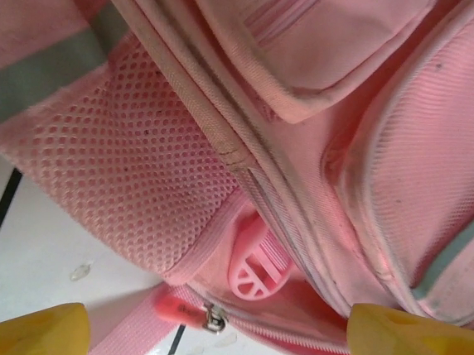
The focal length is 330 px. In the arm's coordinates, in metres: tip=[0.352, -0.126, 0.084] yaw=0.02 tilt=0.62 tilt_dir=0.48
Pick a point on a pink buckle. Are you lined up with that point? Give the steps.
Pink buckle: pixel (258, 269)
Where the gripper would land if lowered straight down: (173, 282)
Error right in the picture ≈ 0.046 m
Error up in the picture ≈ -0.008 m, ignoring height (the point only appears above the landing spot because of the viewpoint)
Picture right, in the arm's axes = (cos(yaw), sin(yaw)) = (cos(0.02), sin(0.02)) = (1.000, 0.020)
Picture up, in the arm's axes = (-sin(yaw), cos(yaw)) = (-0.020, 1.000)
Move = error right · picture right + error up · picture up = 0.046 · (1.000, 0.020) + (-0.008) · (-0.020, 1.000) = (0.046, -0.007) m
New position = tip + move = (0.352, -0.126) + (0.046, -0.007) = (0.398, -0.133) m
Distance to move = √(0.046² + (-0.007)²) = 0.047 m
Lined up (within 0.02 m)? 0.047 ≥ 0.02, so no
